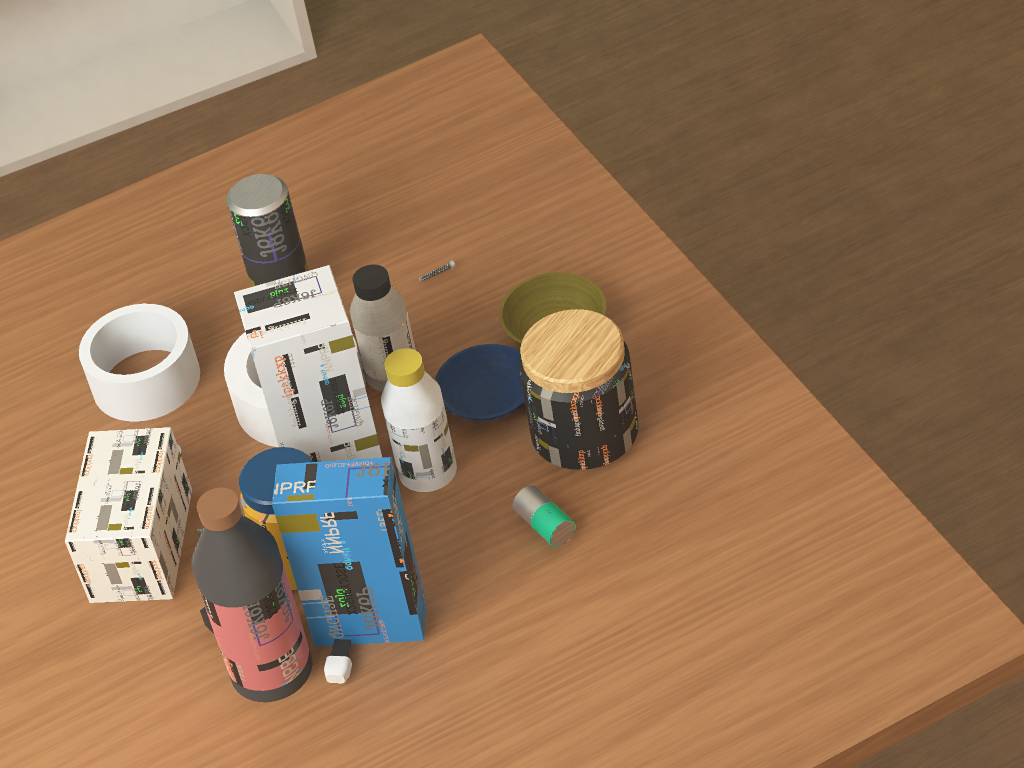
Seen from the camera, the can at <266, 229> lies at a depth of 2.0 m.
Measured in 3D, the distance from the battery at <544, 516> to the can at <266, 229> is 0.4 m.
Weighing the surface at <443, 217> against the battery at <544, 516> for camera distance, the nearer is the battery at <544, 516>.
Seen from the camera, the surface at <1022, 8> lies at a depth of 3.6 m.
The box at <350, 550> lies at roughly 1.8 m from the camera.
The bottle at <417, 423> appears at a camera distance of 1.9 m.
